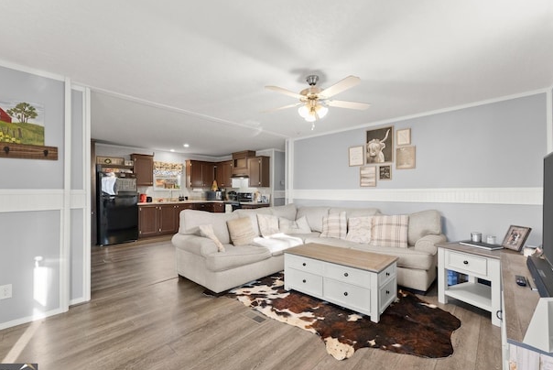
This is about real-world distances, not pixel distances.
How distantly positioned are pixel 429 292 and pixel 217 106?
367cm

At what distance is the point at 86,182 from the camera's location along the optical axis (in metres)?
2.72

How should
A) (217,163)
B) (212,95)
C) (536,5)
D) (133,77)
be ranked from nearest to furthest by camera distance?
(536,5) → (133,77) → (212,95) → (217,163)

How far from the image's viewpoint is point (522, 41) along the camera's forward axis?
1.95m

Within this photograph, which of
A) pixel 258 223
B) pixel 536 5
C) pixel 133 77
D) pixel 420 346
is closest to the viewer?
pixel 536 5

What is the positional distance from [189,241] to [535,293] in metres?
3.07

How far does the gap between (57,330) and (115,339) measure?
621 millimetres

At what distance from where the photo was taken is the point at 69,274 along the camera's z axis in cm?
257

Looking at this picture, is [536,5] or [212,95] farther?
[212,95]

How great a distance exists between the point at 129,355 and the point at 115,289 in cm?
148

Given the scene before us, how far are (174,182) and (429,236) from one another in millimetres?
6753

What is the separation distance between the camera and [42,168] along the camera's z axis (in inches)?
95.3

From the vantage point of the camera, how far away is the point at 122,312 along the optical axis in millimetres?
2486

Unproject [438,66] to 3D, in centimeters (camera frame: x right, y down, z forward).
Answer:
(151, -111, 233)

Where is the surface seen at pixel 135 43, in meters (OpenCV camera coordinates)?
(-1.13, -1.13, 1.94)

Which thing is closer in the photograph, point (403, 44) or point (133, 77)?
point (403, 44)

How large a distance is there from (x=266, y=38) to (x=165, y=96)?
178 cm

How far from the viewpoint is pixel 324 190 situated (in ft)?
16.4

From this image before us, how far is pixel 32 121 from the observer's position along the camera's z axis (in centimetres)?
236

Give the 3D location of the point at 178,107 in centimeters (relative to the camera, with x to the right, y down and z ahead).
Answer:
(-140, -110, 349)

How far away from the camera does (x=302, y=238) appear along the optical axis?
13.2 feet

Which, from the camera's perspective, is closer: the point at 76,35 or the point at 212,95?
the point at 76,35

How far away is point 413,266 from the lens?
301cm
